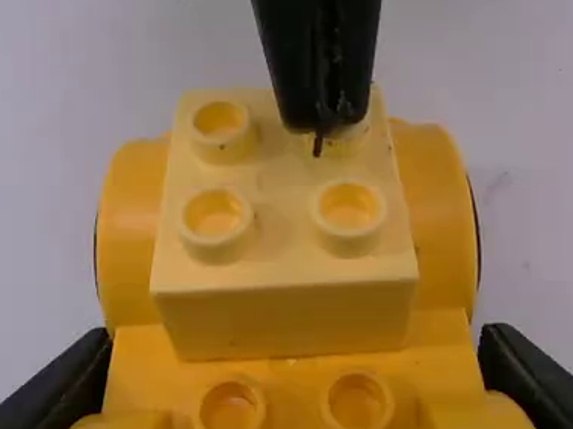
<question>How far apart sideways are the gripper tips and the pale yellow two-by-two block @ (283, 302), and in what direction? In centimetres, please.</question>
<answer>left: 0.3 centimeters</answer>
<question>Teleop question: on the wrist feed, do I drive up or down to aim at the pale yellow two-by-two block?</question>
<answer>up</answer>
